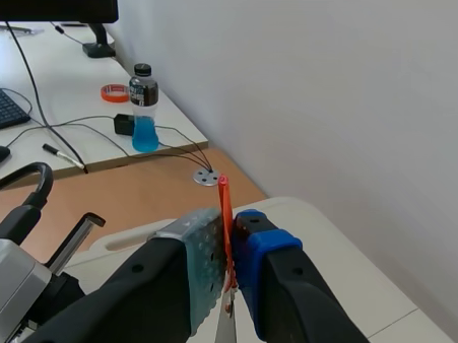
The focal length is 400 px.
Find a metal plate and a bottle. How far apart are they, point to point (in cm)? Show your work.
Metal plate: at (206, 178), depth ≈ 101.2 cm
Bottle: at (143, 86), depth ≈ 92.7 cm
Difference across the image ≈ 24.7 cm
Depth difference = 101.2 − 92.7 = 8.5 cm
Distance = √(difference across the image² + depth difference²) = √(24.7² + 8.5²) = 26.1 cm
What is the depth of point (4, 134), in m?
0.992
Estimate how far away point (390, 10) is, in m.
0.605
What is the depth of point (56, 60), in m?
1.353
